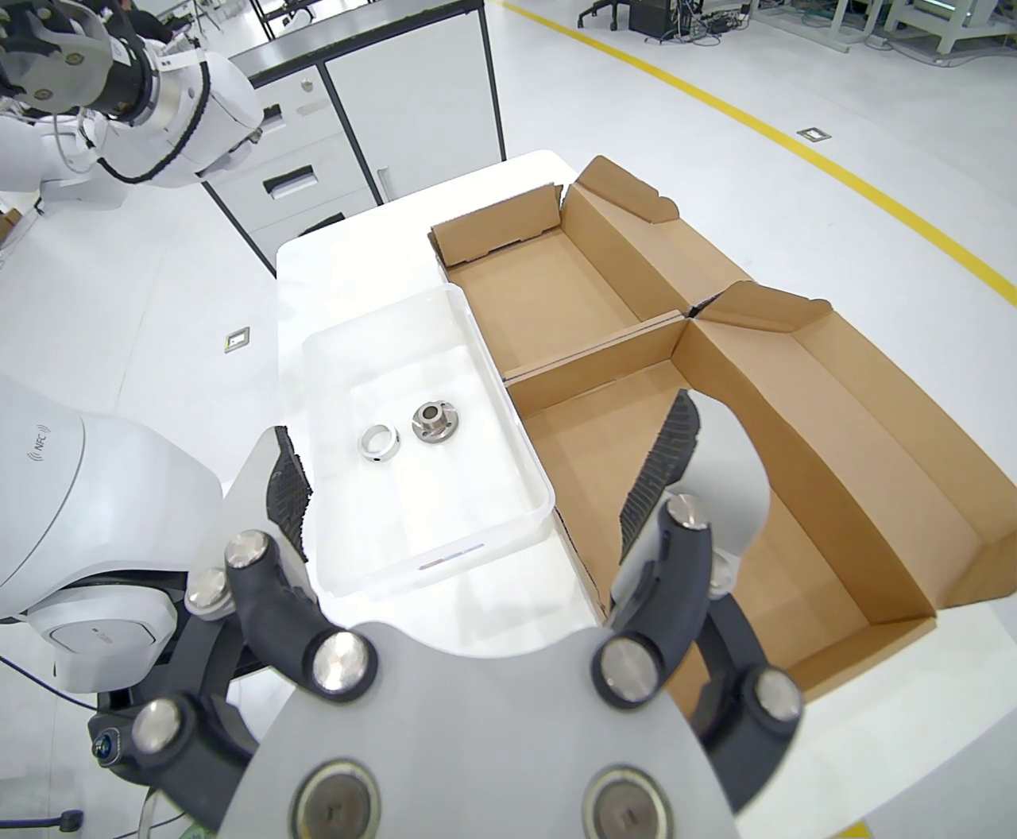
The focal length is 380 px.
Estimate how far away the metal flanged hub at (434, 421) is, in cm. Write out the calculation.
Physical size ~ 4.8 cm
Edge pixels: (431, 402), (439, 442)
Size in the image = sqrt((439 - 431)**2 + (442 - 402)**2) = 41 px
Distance from the camera = focal length * physical size / size in the image = 380 * 4.8 / 41 = 44.5 cm
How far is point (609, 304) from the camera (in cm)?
51.4
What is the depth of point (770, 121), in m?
1.892
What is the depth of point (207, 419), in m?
1.442
